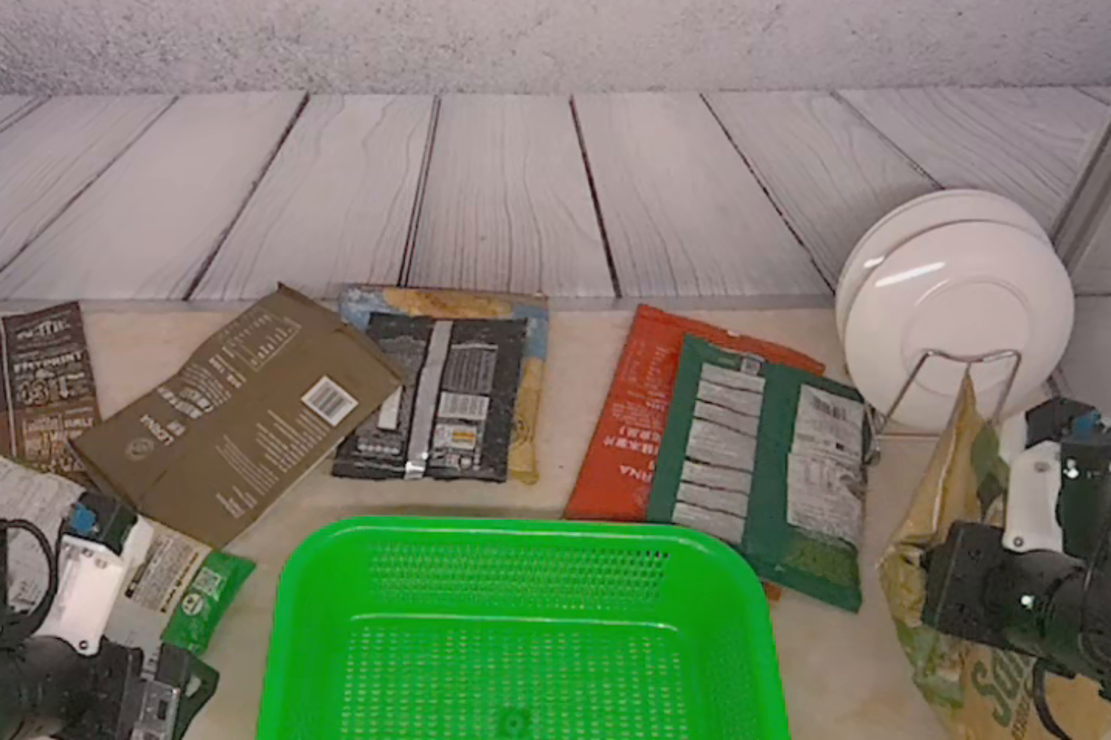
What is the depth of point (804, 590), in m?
1.000
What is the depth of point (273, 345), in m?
1.137
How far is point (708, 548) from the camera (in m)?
0.927
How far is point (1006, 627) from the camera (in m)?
0.636
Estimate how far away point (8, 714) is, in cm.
63.1
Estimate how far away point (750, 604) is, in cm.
90.0
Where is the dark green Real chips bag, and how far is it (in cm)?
(765, 452), 108.4 cm
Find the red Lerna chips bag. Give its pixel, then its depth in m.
(616, 478), 1.077 m
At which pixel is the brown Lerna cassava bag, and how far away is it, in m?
(211, 441), 1.088 m
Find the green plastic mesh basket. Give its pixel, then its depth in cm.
(531, 688), 95.0 cm
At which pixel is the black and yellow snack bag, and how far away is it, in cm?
(470, 360), 112.5 cm
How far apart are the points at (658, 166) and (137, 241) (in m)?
0.533
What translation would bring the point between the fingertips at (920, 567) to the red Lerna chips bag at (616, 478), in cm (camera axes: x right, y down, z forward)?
-14.4, -3.4, 31.6
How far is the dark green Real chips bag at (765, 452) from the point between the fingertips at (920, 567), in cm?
32.8
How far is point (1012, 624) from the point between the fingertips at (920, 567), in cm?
13.1
